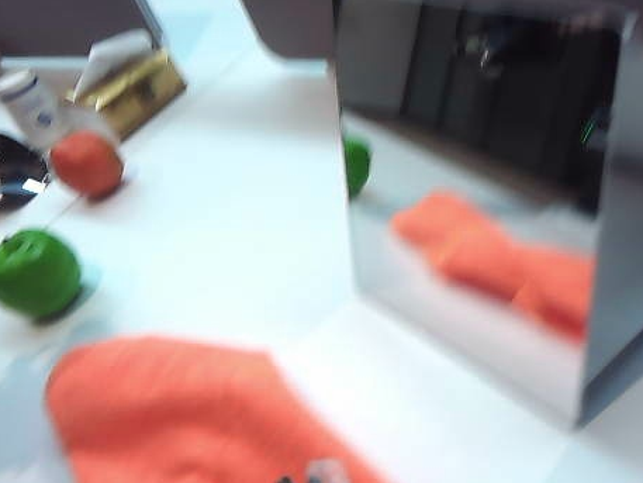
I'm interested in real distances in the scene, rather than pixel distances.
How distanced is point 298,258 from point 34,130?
0.51 meters

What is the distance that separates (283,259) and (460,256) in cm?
22.3

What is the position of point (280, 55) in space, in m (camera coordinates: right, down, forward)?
(-0.051, -0.233, 0.809)

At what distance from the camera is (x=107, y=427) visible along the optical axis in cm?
44.0

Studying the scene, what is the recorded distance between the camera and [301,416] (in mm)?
377

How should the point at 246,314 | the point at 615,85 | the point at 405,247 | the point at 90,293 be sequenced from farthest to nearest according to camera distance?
1. the point at 90,293
2. the point at 246,314
3. the point at 405,247
4. the point at 615,85

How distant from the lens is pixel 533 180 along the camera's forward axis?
303 mm

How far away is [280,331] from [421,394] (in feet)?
0.43

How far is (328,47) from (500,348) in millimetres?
489

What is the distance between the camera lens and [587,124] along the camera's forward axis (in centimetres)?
26.9

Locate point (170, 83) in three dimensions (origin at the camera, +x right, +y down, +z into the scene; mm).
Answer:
(-203, -213, 883)

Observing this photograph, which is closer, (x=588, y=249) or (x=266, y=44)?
(x=588, y=249)

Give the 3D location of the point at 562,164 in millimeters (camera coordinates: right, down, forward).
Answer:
(110, -35, 287)

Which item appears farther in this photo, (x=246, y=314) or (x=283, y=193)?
(x=283, y=193)

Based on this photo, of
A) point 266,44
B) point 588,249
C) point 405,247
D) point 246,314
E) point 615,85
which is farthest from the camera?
point 266,44

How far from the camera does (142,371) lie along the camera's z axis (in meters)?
0.45

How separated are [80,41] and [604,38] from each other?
94.2 cm

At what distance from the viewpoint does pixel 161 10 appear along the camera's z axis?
4.078 ft

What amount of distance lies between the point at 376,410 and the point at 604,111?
23.5 centimetres

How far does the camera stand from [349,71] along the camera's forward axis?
1.236 ft

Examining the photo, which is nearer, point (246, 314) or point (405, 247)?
point (405, 247)

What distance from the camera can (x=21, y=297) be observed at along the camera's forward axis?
57.5cm

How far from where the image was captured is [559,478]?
336mm
